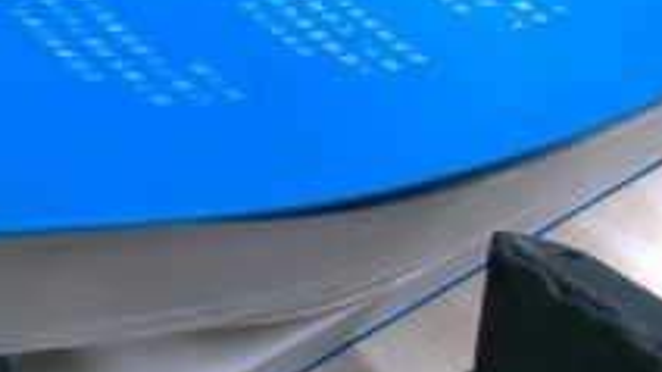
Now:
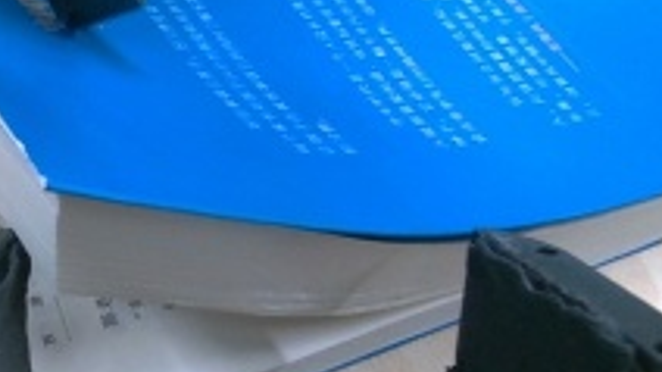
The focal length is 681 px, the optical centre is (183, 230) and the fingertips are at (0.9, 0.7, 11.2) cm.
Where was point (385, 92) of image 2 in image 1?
[289, 17]
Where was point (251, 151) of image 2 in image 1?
[92, 116]
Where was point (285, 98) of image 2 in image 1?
[148, 39]
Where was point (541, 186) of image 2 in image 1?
[504, 110]
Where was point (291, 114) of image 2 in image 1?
[154, 57]
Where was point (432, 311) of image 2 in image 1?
[390, 291]
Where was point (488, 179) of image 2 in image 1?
[431, 110]
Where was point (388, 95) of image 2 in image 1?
[293, 20]
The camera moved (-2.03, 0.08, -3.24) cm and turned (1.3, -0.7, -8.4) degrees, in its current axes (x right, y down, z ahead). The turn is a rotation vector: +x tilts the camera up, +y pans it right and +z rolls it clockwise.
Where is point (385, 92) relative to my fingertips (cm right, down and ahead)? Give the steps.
Same point in image 1: (289, 17)
Lens distortion: small
Corrected for the turn = (289, 17) rotated by (-1.3, 0.7, 8.4) degrees = (326, 52)
Shift in x = 326 - 385 = -59 px
Pixels from centre = 326 - 183 = 143 px
Depth = (focal length * move right - pixels from centre * move ahead) / shift = (681 * (-2.03) - 143 * (-3.24)) / (-59) = (-1382.43 - (-463.32)) / (-59) = -919.11 / (-59) = 15.6 cm
Right of the camera = (x - centre x) * depth / focal length = (385 - 183) * 15.6 / 681 = 4.6 cm
Down from the camera = (y - centre y) * depth / focal length = (92 - 230) * 15.6 / 681 = -3.2 cm
Offset = (right, down, depth) - fingertips = (4.6, -3.2, 15.6) - (0.9, 0.7, 11.2) = (3.7, -3.9, 4.4) cm
If I closed now, would that point be between the fingertips? no
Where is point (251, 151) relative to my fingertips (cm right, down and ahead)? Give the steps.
Same point in image 1: (92, 116)
Lens distortion: small
Corrected for the turn = (92, 116) rotated by (-1.3, 0.7, 8.4) degrees = (117, 121)
Shift in x = 117 - 251 = -134 px
Pixels from centre = 117 - 183 = -66 px
Depth = (focal length * move right - pixels from centre * move ahead) / shift = (681 * (-2.03) - (-66) * (-3.24)) / (-134) = (-1382.43 - 213.84) / (-134) = -1596.27 / (-134) = 11.9 cm
Right of the camera = (x - centre x) * depth / focal length = (251 - 183) * 11.9 / 681 = 1.2 cm
Down from the camera = (y - centre y) * depth / focal length = (151 - 230) * 11.9 / 681 = -1.4 cm
Offset = (right, down, depth) - fingertips = (1.2, -1.4, 11.9) - (0.9, 0.7, 11.2) = (0.3, -2.1, 0.7) cm
If I closed now, would that point be between the fingertips? maybe
